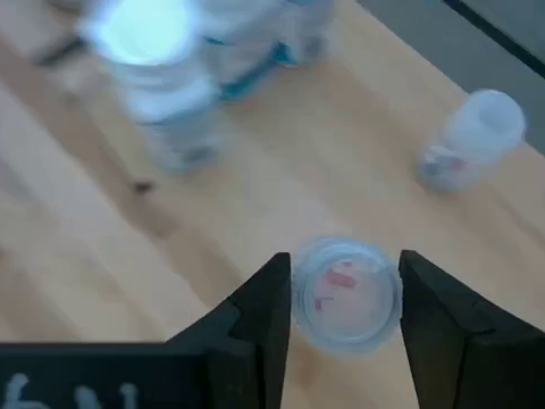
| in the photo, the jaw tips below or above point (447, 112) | Below. |
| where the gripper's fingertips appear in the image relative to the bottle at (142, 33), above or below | Below. |
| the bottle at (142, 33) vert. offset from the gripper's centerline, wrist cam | Up: 70 mm. |
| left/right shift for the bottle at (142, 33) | Left: 75 mm. |
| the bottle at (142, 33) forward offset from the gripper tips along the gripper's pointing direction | 68 mm. |
